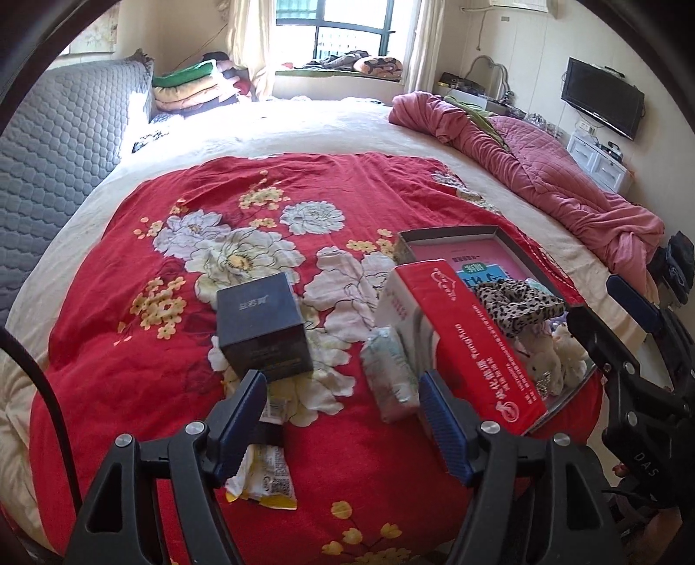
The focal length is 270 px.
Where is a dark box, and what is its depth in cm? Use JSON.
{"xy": [261, 334], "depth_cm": 20.4}
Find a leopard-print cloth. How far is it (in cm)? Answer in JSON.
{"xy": [515, 304], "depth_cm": 22.5}
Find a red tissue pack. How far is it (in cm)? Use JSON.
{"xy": [447, 334], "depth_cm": 19.0}
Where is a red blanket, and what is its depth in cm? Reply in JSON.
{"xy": [136, 360], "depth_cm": 22.5}
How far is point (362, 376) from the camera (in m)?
0.25
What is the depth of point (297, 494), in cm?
17.4
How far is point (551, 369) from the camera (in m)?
0.20
